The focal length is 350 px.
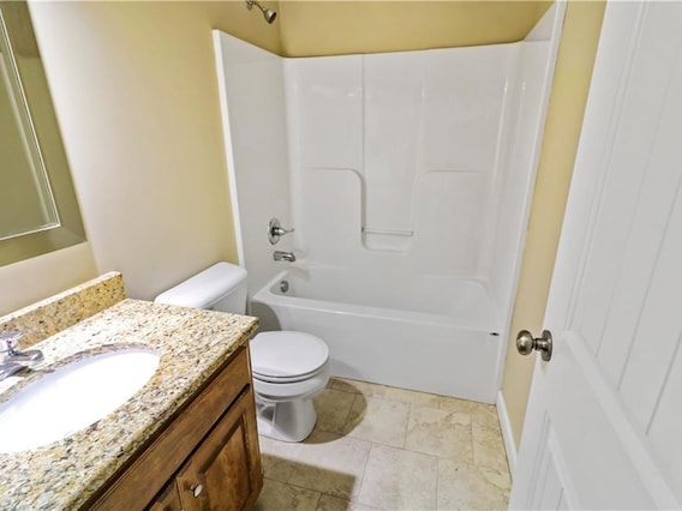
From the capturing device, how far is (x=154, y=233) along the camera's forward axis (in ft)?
4.70

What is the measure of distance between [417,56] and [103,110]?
1.80 m

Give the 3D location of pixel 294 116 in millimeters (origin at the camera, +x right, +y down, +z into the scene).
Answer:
(-328, -986, 2496)

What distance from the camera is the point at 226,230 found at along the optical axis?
191 cm

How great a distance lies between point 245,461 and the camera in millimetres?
1154

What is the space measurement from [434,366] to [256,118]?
1.76 metres

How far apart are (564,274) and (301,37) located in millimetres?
2287

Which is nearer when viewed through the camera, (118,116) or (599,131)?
(599,131)

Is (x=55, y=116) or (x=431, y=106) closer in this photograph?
(x=55, y=116)

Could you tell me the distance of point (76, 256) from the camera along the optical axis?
1.13m

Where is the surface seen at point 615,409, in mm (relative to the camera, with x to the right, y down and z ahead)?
(410, 231, 522)

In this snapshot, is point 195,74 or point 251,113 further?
point 251,113

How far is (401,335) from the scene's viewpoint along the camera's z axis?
1.95 metres

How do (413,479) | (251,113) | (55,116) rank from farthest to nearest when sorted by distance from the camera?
(251,113) > (413,479) > (55,116)

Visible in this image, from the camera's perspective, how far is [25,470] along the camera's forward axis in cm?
61

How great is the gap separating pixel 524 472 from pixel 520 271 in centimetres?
100

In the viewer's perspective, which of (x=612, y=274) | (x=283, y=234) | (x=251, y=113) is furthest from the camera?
(x=283, y=234)

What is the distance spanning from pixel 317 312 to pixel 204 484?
118 cm

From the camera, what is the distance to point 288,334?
6.01 ft

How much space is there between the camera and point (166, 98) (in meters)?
1.43

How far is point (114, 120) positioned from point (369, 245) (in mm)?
1821

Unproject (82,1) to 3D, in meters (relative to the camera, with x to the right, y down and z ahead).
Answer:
(-0.78, -0.77, 1.07)

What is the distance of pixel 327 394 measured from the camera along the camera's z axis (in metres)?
2.02
